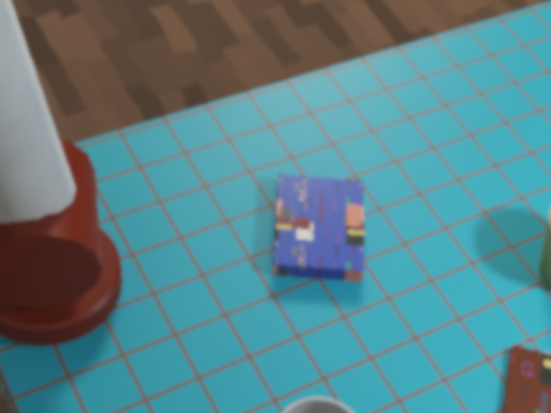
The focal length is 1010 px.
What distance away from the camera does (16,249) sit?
88.0cm

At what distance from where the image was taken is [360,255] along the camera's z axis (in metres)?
1.052

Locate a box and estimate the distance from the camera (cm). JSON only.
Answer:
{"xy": [319, 228], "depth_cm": 107.1}

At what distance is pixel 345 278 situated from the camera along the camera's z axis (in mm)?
1052

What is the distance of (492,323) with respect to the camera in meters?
1.034

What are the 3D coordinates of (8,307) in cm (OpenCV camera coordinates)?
(-24.8, 9.5, 96.8)

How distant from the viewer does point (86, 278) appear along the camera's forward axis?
0.927 m

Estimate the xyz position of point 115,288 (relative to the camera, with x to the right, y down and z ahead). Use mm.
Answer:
(-154, 79, 993)

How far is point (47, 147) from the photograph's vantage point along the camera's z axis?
2.769ft

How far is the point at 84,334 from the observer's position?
3.241 ft

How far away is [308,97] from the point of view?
4.017 feet
